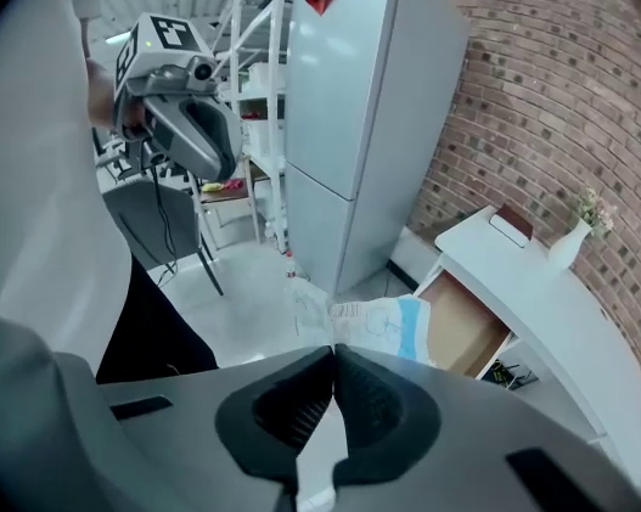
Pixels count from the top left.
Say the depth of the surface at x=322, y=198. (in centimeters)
81.4

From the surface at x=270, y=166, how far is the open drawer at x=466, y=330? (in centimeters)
132.1

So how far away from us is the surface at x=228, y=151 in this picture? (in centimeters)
14.2

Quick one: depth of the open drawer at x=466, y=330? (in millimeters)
517

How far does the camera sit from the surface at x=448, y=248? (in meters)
0.434

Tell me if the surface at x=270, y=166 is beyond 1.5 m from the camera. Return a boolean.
false

